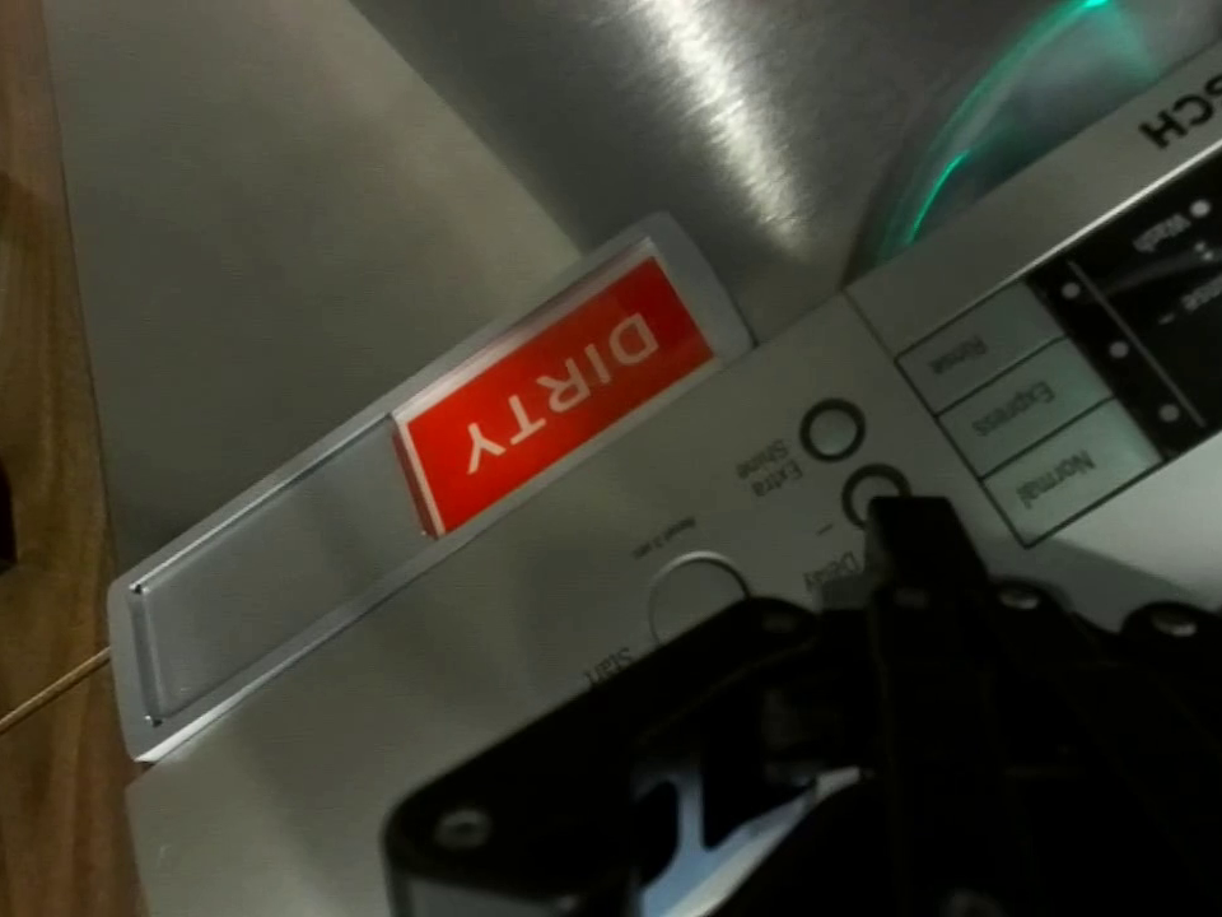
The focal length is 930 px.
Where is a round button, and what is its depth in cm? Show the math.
Position in the image: (868, 483)
Edge pixels: (842, 510), (898, 470)
Size in the image = √((898 − 842)² + (510 − 470)²) = 69 px
Real size ≈ 1.3 cm
Distance from the camera = focal length × real size / size in the image = 930 × 1.3 / 69 = 17.5 cm
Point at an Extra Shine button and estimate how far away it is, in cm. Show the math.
Position in the image: (834, 431)
Edge pixels: (800, 430), (864, 430)
Size in the image = 864 − 800 = 64 px
Real size ≈ 1.3 cm
Distance from the camera = focal length × real size / size in the image = 930 × 1.3 / 64 = 18.9 cm
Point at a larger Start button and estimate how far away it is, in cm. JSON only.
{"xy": [691, 592], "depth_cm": 18.5}
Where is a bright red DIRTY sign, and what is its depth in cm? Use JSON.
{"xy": [559, 396], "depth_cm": 22.0}
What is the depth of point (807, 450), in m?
0.186
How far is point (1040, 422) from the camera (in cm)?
17.4
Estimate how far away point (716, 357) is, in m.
0.209
